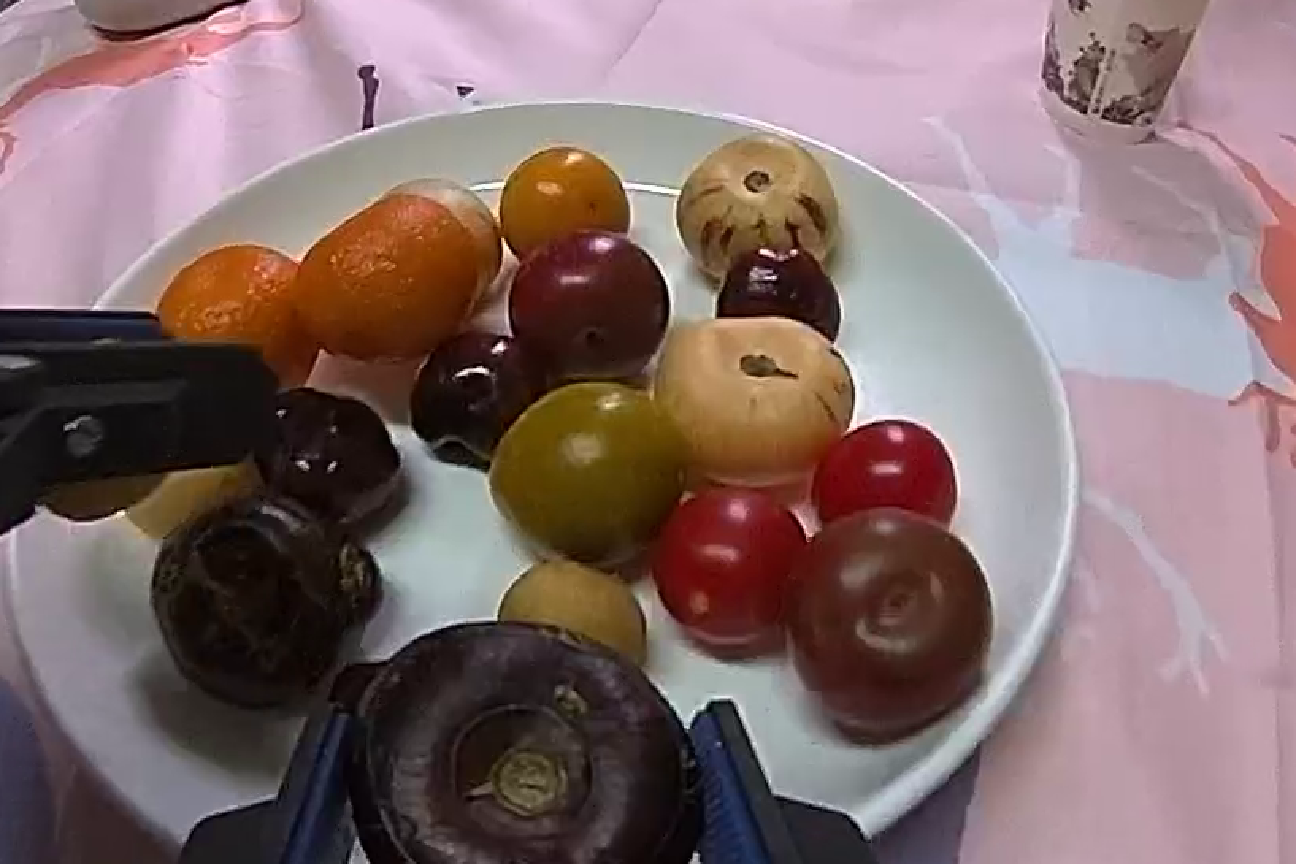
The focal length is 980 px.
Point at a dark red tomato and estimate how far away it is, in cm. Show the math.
Position in the image: (722, 568)
Endpoints: (701, 645), (748, 488)
Size in pixels = sqrt((748 - 701)^2 + (645 - 488)^2) = 164 px
Real size: about 3.3 cm
Distance from the camera = focal length * real size / size in pixels = 980 * 3.3 / 164 = 19.7 cm
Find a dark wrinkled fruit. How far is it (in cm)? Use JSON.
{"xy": [521, 768], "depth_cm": 10.7}
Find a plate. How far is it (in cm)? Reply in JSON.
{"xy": [943, 346], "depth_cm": 23.6}
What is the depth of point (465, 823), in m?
0.104
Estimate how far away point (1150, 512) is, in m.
0.211
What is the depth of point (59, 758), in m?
0.203
